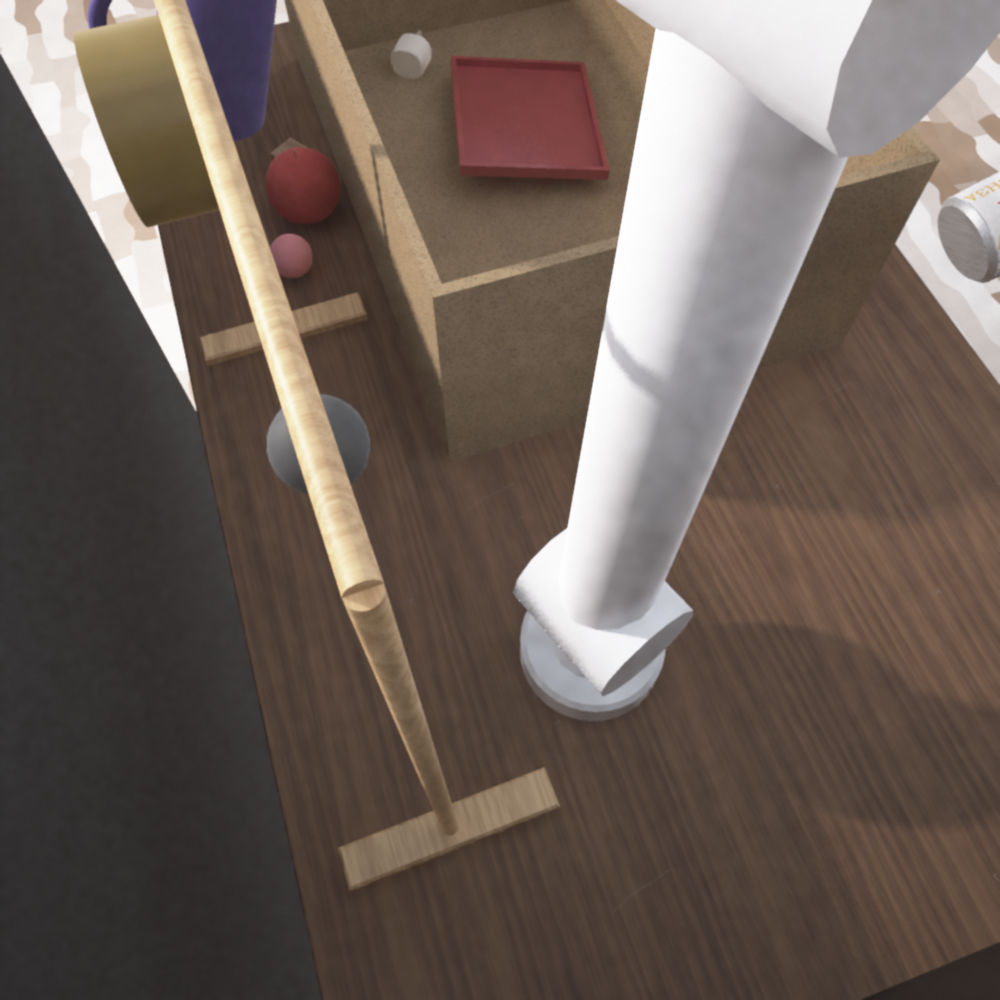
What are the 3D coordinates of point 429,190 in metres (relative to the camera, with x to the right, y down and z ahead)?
(-0.076, -0.334, 0.958)

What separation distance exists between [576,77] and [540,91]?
0.056 meters

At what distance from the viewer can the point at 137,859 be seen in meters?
0.706

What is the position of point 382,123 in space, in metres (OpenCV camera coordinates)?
(-0.134, -0.428, 1.009)

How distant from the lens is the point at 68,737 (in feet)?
2.111

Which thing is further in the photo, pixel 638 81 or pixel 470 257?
pixel 638 81

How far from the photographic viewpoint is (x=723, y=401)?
359mm

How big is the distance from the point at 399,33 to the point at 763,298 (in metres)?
0.940

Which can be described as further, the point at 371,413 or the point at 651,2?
the point at 371,413

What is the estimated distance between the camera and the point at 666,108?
10.11 inches

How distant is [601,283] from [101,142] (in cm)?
187.0

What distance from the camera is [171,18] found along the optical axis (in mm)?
362

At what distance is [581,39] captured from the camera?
3.537 ft

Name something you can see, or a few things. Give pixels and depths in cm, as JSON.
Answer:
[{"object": "charger", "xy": [411, 56], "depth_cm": 101.5}, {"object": "tray", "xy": [526, 119], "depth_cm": 98.0}]

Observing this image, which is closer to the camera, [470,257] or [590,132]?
[470,257]

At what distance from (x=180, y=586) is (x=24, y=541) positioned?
0.471 m

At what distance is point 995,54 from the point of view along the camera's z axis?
2.212 meters

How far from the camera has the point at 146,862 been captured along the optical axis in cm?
72.4
